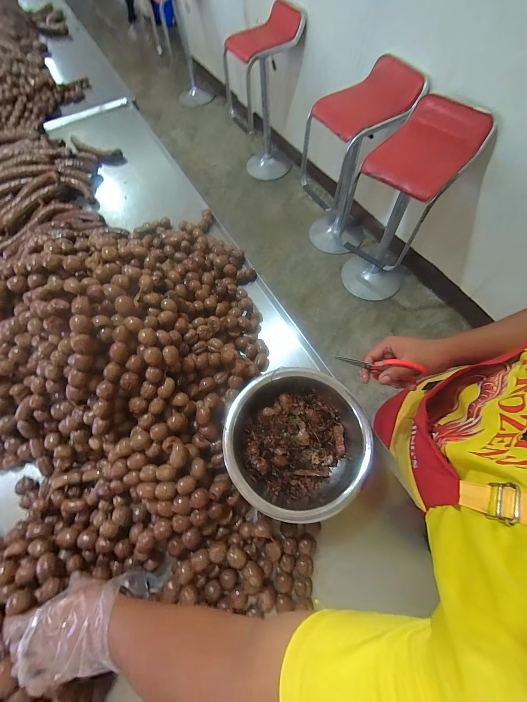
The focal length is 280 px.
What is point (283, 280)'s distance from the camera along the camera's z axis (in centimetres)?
187.9

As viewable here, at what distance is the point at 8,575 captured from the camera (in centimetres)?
49.1

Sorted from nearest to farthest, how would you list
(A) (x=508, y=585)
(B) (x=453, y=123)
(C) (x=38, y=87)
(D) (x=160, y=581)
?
(A) (x=508, y=585)
(D) (x=160, y=581)
(B) (x=453, y=123)
(C) (x=38, y=87)

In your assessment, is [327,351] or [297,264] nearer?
[327,351]

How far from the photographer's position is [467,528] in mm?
248

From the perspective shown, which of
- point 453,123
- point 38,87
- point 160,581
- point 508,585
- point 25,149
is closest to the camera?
point 508,585

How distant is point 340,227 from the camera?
6.384 ft

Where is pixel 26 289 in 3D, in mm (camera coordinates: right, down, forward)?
(-511, -133, 604)

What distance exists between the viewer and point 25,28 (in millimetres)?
1546

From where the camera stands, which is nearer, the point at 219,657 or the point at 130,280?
the point at 219,657

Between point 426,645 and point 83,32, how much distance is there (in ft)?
9.178

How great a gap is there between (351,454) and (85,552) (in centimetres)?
56.3

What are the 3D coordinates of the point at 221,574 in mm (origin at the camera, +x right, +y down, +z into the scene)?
(-80, 429, 537)

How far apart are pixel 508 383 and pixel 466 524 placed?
16.0 centimetres

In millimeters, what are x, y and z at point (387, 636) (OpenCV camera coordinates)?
(92, 213, 209)

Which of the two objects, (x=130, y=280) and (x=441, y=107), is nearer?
(x=130, y=280)

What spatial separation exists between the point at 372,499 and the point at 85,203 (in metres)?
1.306

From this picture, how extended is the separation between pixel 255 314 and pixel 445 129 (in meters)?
1.143

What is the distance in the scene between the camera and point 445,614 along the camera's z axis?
195 mm

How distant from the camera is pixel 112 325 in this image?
55.0 cm

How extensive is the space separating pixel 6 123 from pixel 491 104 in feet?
6.689

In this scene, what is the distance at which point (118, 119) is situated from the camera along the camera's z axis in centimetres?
126.5

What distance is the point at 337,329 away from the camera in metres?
1.688
